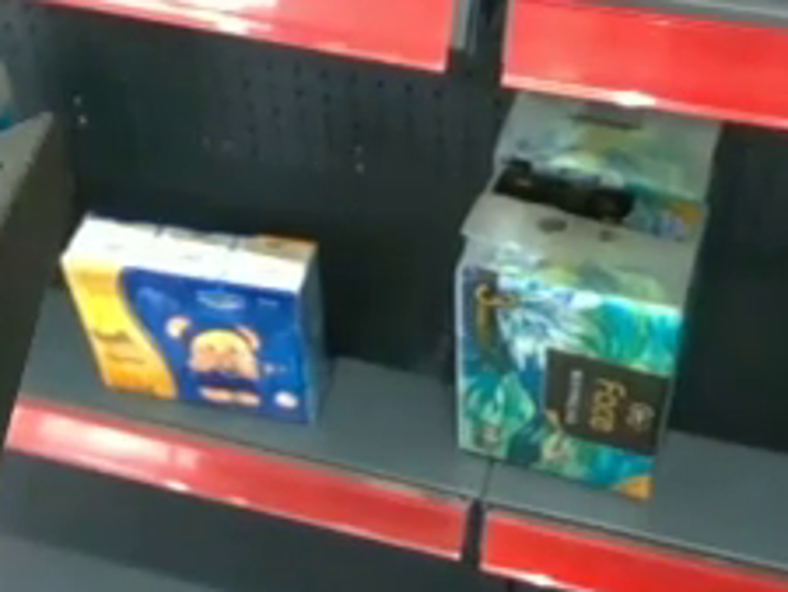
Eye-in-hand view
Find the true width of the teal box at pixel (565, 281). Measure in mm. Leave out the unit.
129
